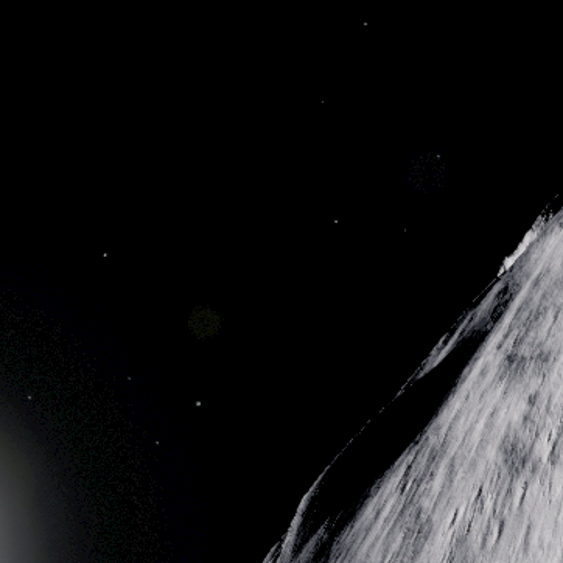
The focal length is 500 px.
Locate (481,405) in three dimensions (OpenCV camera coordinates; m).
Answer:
(17.12, 10.42, 42.10)

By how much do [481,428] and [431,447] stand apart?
1706 cm

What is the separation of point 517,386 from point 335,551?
41.5 metres

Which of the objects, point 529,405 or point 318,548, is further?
point 318,548

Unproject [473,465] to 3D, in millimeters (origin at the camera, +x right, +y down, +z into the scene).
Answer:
(12992, 12278, 33437)

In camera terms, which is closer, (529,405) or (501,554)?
(501,554)

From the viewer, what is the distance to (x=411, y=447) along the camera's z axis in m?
69.4

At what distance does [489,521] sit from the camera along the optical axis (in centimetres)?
2499

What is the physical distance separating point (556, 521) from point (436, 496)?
848 inches

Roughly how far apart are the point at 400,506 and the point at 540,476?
29988 millimetres

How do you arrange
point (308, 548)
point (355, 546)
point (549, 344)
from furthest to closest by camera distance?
1. point (308, 548)
2. point (355, 546)
3. point (549, 344)

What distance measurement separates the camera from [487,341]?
7540 cm

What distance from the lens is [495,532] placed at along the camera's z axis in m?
23.5

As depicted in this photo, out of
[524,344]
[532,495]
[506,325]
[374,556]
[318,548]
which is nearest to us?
[532,495]

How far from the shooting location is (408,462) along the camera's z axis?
62.2 m

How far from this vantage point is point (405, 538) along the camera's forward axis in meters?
39.4

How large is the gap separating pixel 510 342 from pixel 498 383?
766 cm

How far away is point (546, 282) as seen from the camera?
4960 centimetres

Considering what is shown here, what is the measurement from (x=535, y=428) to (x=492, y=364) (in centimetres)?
2475

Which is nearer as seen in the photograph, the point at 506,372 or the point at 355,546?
the point at 506,372

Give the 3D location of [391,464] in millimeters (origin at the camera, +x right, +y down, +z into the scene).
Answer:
(16502, 26848, 74269)

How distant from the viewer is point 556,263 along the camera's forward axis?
52.2 metres

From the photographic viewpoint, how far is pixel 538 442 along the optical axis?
24.1 m
